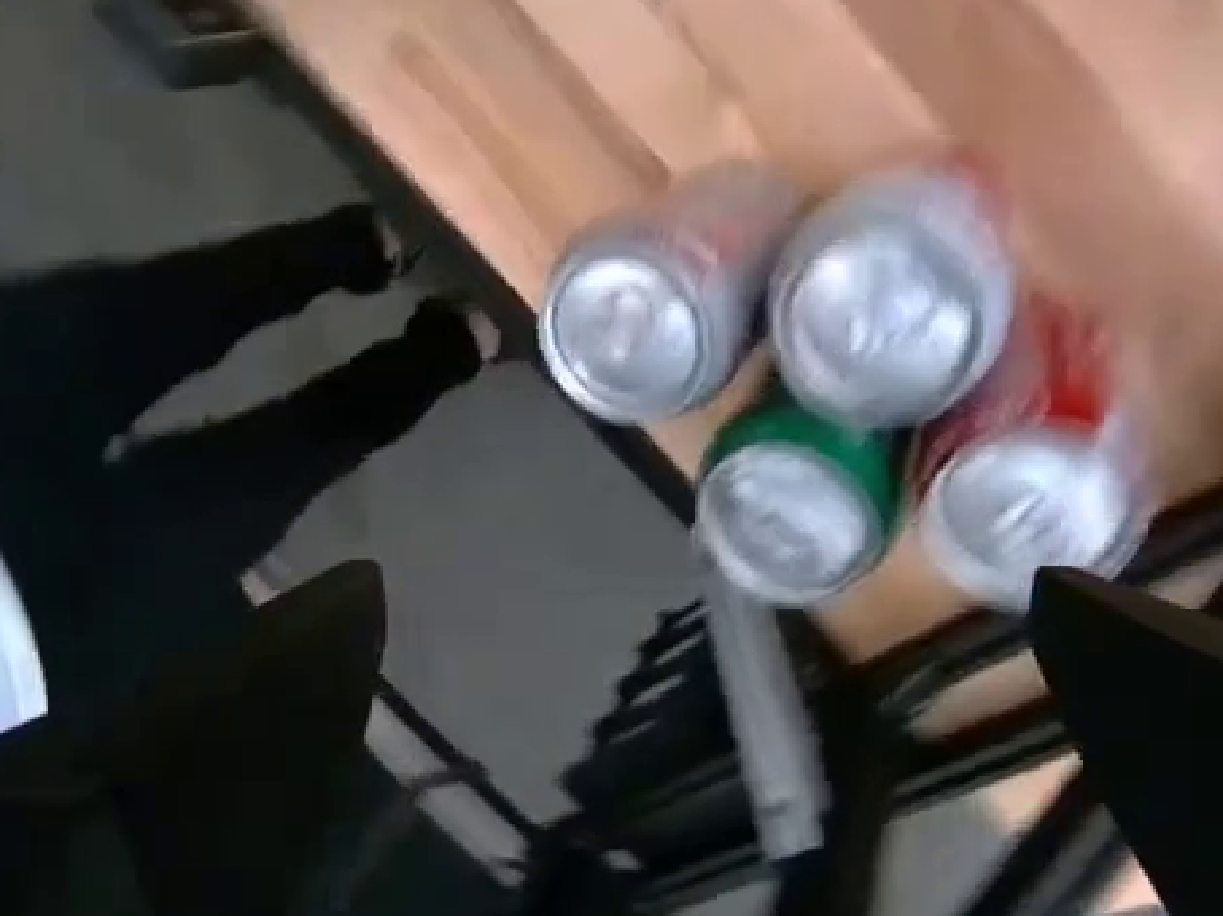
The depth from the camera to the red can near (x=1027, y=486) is 0.233 metres.
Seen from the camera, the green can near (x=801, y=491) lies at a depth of 0.257 metres.
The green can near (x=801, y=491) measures 0.060 metres across.
